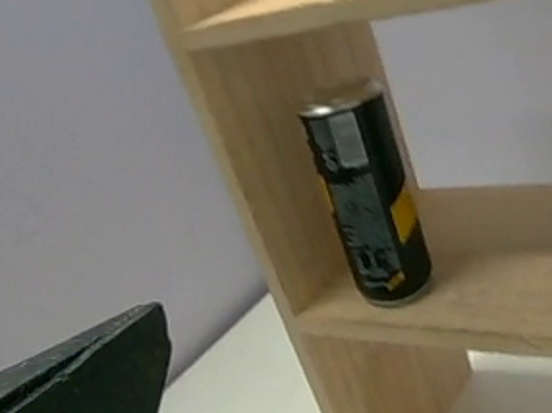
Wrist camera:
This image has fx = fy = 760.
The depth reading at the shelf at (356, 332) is 52.0 cm.
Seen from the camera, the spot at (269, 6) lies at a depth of 44.7 cm.
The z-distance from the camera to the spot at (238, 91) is 51.0 cm.
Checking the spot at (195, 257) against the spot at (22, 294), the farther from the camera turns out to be the spot at (195, 257).
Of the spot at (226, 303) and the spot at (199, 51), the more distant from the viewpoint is the spot at (226, 303).
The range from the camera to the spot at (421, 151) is 85.9 cm.
